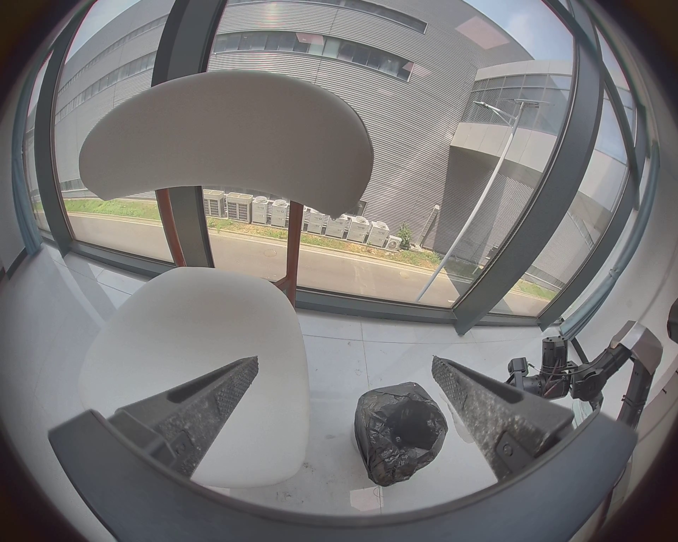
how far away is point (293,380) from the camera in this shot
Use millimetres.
Approx. 246 millimeters
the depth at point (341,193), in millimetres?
Approx. 217 millimeters
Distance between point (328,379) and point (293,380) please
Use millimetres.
Approx. 478 millimeters
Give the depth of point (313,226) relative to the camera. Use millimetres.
Approx. 695 millimeters
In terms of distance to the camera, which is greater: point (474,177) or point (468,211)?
Point (468,211)
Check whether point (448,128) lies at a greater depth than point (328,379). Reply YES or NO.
NO
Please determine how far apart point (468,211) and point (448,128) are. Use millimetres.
Approx. 355 millimeters
